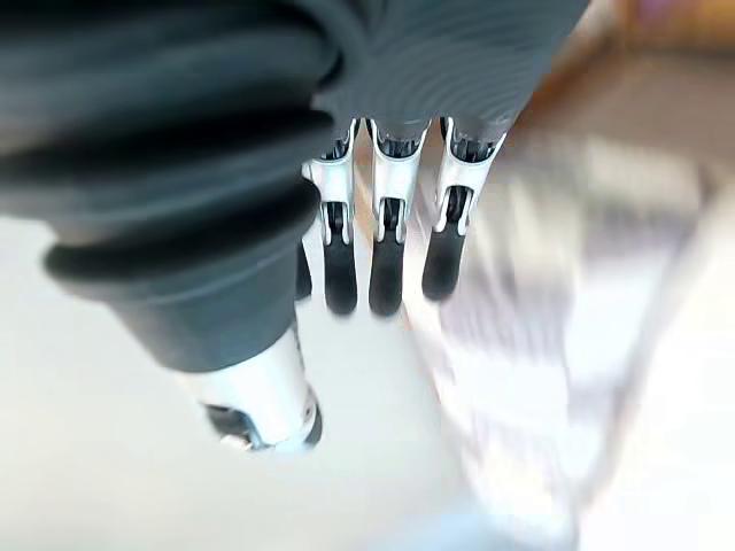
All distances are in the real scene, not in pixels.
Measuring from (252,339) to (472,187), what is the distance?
3.95 inches

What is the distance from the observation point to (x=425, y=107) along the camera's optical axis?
0.074 meters

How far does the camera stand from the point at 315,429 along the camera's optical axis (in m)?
0.131

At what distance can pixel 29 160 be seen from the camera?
0.146 feet

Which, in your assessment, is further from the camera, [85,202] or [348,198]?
[348,198]

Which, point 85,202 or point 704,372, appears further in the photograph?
point 704,372

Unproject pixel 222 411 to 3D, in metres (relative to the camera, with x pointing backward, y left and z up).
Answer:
(-0.094, 0.037, -0.033)

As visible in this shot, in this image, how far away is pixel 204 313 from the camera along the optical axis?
0.223 ft

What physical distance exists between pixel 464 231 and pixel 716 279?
15.0 centimetres

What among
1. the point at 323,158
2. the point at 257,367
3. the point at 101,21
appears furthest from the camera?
the point at 323,158

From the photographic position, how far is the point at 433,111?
0.076 meters

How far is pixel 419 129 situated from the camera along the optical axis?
12.0 cm

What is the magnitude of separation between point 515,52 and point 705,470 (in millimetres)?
311

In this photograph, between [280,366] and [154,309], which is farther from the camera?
[280,366]

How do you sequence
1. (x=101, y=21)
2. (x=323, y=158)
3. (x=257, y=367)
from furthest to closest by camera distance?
(x=323, y=158) > (x=257, y=367) > (x=101, y=21)

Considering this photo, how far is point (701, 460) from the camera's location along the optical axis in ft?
0.751

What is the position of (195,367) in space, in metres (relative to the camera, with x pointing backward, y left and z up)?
(-0.079, 0.037, -0.018)

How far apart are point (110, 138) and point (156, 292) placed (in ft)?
0.082

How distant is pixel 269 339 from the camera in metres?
0.080

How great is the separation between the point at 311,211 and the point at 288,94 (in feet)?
0.067

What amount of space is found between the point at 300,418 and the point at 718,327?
9.13 inches

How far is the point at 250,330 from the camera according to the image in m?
0.075

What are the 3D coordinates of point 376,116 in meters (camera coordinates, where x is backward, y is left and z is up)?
(-0.073, -0.004, 0.036)
